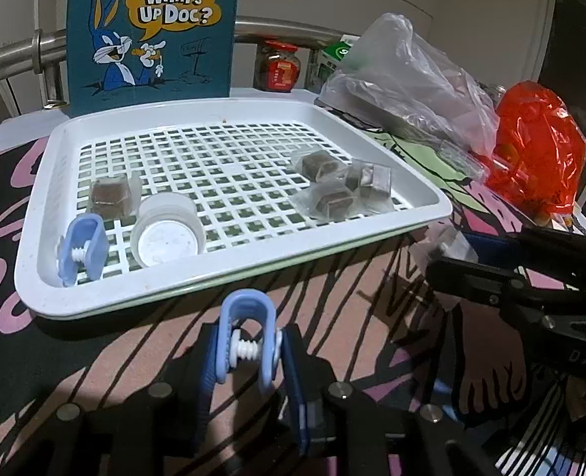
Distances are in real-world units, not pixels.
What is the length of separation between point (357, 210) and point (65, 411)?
0.217 meters

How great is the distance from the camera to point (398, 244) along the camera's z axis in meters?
0.241

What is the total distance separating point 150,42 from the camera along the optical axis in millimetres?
348

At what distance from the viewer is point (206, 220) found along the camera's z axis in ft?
0.642

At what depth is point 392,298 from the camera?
0.638 feet

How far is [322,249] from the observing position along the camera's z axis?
163 millimetres

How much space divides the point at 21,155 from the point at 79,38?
191 millimetres

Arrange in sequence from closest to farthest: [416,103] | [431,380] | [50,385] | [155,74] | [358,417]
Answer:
[358,417] → [50,385] → [431,380] → [155,74] → [416,103]

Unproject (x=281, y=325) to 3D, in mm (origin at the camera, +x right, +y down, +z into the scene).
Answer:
(-6, 47, 162)

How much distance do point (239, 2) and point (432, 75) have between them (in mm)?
1397

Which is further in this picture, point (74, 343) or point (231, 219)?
point (231, 219)

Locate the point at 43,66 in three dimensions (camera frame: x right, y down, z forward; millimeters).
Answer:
(-393, -296, 317)

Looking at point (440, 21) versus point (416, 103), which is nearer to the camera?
point (416, 103)

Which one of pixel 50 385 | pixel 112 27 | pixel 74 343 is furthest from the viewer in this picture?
pixel 112 27

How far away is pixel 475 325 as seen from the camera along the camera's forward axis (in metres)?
0.190

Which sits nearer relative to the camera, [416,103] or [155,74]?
[155,74]

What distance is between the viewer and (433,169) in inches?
15.37

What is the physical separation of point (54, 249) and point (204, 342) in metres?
0.115

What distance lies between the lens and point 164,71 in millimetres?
386

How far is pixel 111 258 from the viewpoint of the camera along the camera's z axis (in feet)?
0.503

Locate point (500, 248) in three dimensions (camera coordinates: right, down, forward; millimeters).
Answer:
(124, 4, 152)

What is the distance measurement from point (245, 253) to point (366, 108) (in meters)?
0.415

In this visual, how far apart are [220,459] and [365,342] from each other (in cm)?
10.0
